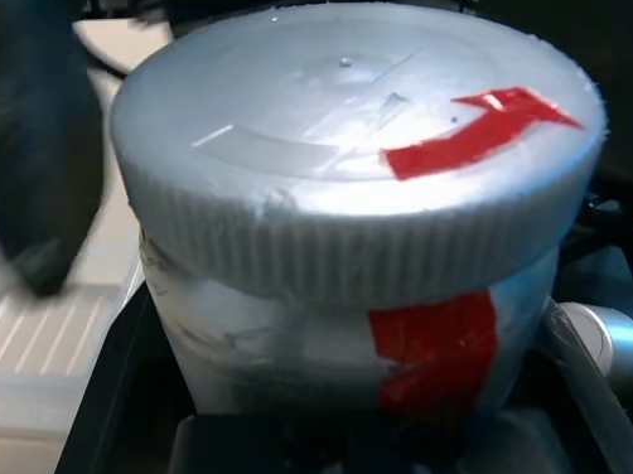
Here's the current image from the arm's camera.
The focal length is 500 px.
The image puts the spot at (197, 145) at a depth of 2.2 in.
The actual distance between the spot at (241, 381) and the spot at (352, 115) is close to 1.5 in.
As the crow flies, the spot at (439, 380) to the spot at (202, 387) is 1.4 in.
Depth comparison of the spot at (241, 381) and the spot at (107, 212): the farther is the spot at (107, 212).
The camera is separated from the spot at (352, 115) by 2.4 in.
